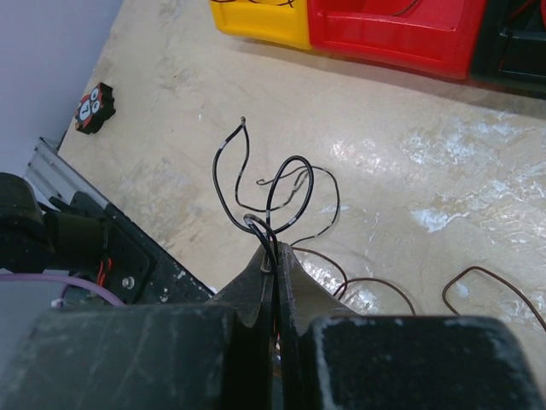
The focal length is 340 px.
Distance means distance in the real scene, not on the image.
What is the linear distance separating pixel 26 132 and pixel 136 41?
0.843 ft

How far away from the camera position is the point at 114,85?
1.565 feet

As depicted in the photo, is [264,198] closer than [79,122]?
Yes

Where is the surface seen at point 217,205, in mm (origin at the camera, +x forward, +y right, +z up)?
(325, -60, 5)

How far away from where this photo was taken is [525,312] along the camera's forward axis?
186 millimetres

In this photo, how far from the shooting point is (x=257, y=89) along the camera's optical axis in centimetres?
32.7

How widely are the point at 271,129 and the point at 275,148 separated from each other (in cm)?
1.9

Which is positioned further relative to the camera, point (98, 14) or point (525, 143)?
point (98, 14)

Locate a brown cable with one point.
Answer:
(476,270)

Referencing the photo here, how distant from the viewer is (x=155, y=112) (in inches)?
16.16

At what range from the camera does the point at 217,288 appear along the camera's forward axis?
30.6 cm

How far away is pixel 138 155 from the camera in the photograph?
1.352 ft

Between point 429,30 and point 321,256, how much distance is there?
0.544 feet

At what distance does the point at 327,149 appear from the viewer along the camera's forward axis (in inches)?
10.76

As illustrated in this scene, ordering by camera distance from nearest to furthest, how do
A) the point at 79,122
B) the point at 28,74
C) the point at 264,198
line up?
the point at 264,198 → the point at 79,122 → the point at 28,74

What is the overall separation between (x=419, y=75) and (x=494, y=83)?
5.9 cm

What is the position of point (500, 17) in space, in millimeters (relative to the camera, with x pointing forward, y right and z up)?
(173, 115, 100)

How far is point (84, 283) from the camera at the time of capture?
30.6 cm
